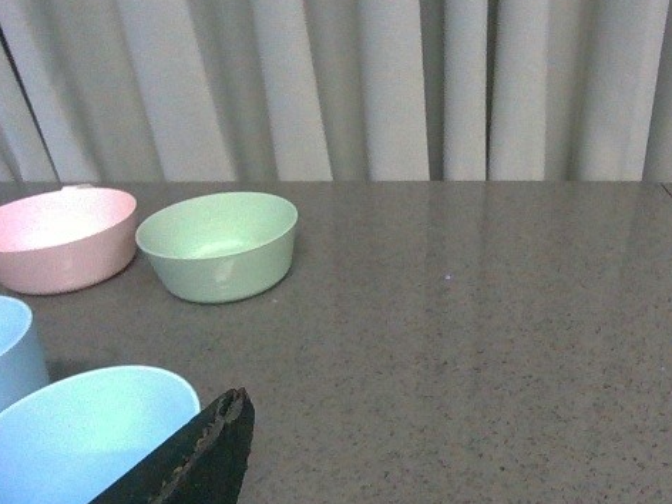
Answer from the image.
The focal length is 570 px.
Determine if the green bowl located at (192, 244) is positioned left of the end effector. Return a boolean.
true

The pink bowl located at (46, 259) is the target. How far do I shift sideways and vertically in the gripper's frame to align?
left: 27.6 cm / down: 12.4 cm

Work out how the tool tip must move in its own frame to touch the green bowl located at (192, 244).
left: 19.8 cm / down: 14.6 cm / forward: 34.4 cm

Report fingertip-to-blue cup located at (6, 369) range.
23.2 cm

